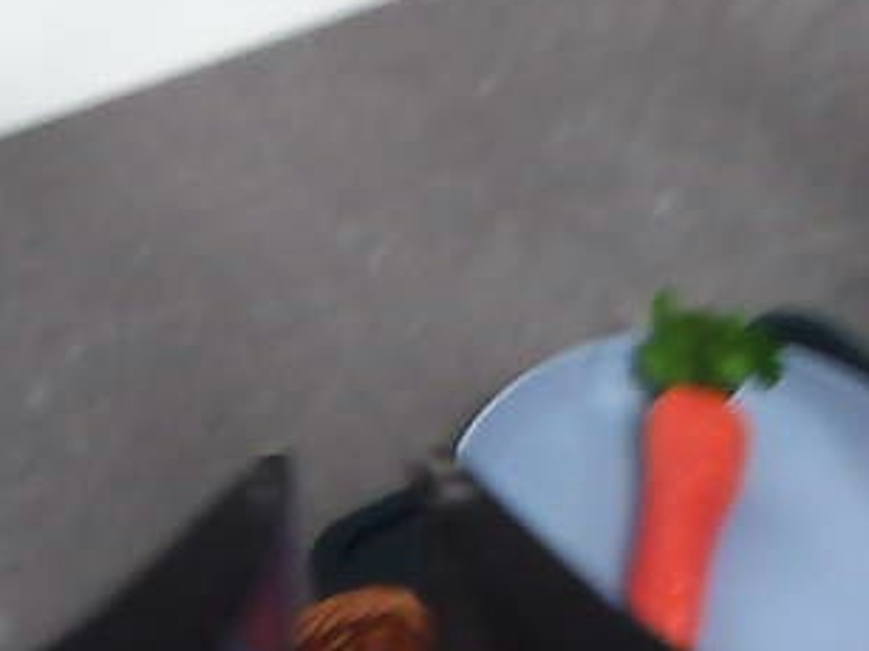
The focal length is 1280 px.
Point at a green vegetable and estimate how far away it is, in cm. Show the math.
Pixel: (717, 352)
Opposite edges: (647, 340), (776, 381)
Size in pixels = √((776 − 647)² + (381 − 340)²) = 135 px
Actual size ≈ 5.9 cm
Depth = focal length × actual size ÷ size in pixels = 1280 × 5.9 ÷ 135 = 55.9 cm
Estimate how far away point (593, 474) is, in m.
0.554
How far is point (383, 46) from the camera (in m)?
0.853
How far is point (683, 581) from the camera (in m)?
0.500
